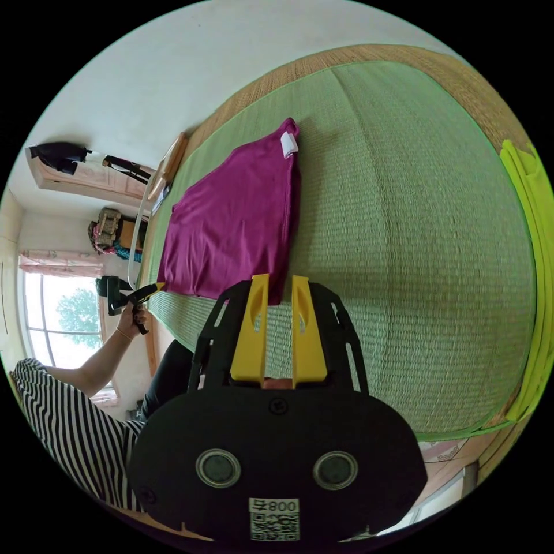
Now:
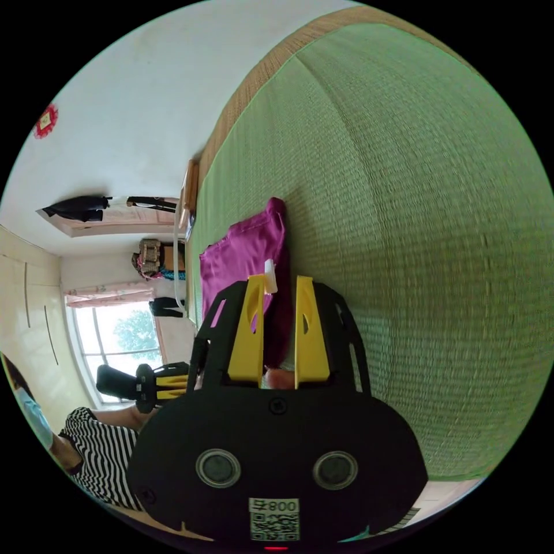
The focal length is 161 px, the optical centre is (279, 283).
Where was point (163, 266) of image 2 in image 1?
[117, 241]
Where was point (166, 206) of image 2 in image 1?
[139, 175]
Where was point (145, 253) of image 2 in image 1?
[104, 223]
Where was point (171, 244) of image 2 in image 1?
[132, 219]
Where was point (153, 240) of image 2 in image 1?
[114, 210]
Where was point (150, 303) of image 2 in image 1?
[97, 280]
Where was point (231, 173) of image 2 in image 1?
[231, 149]
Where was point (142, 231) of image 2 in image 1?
[106, 198]
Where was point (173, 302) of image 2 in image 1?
[121, 283]
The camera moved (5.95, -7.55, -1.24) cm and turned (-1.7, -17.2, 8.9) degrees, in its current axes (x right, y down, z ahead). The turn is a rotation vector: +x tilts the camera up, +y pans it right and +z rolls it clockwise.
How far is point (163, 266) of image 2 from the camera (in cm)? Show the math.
In image 1: (117, 241)
Lens distortion: too large to triangulate
Depth by eye: about 275.5 cm
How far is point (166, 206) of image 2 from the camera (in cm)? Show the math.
In image 1: (139, 175)
Lens distortion: too large to triangulate
Depth by eye: about 142.8 cm
